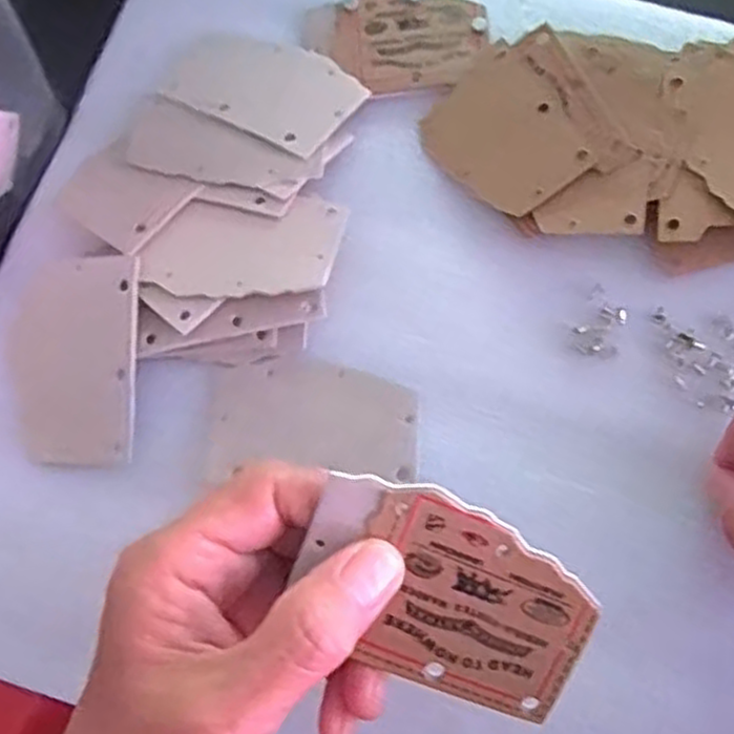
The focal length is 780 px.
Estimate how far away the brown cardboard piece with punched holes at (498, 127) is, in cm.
34.4
